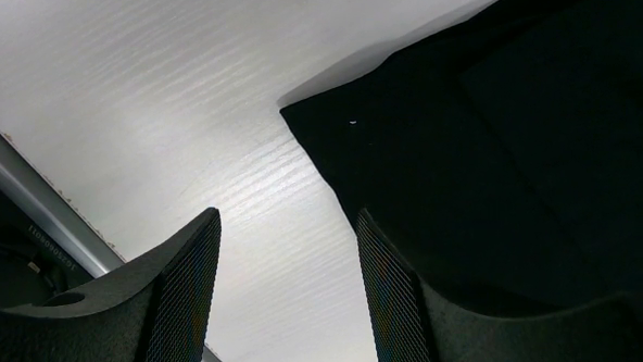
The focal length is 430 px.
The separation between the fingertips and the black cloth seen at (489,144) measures 13 cm.
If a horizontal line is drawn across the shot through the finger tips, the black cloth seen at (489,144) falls above it.
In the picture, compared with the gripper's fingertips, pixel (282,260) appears lower.
